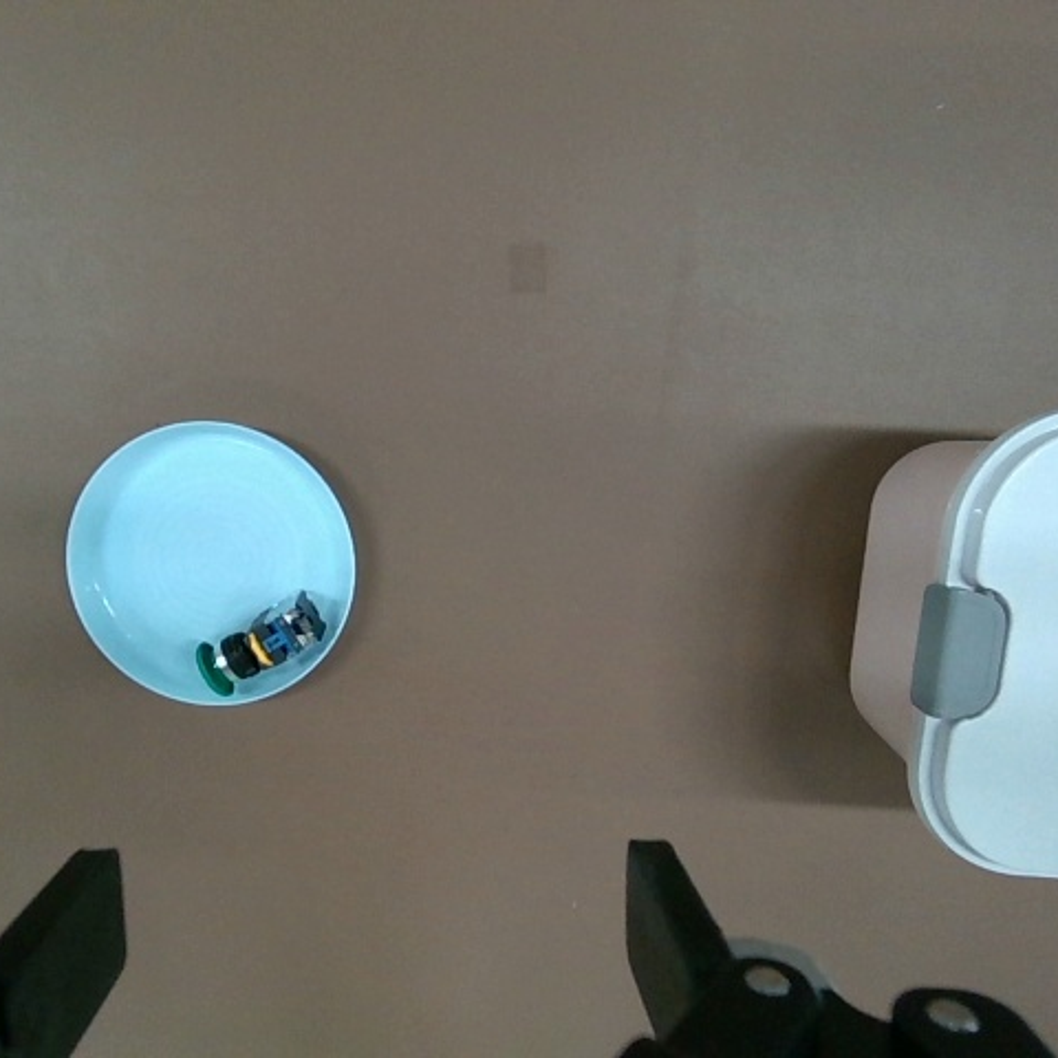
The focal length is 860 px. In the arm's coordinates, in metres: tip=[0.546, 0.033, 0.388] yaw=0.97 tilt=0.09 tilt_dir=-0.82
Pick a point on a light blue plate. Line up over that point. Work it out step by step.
Light blue plate: at (203, 523)
Spot straight below the gripper: (430, 525)
Offset right in the picture: about -0.147 m
Offset up in the picture: about 0.004 m
Picture right, in the arm's axes = (cos(yaw), sin(yaw)) = (cos(0.97), sin(0.97)) = (0.565, 0.825)
Picture up, in the arm's axes = (-sin(yaw), cos(yaw)) = (-0.825, 0.565)
Move = offset right * picture right + offset up * picture up = -0.147 * (0.565, 0.825) + 0.004 * (-0.825, 0.565) = (-0.086, -0.119) m
New position = tip + move = (0.546, 0.033) + (-0.086, -0.119) = (0.460, -0.086) m
Distance to move = sqrt((-0.086)^2 + (-0.119)^2) = 0.147 m
Lined up to begin with (within 0.02 m)? 0.147 >= 0.02, so no
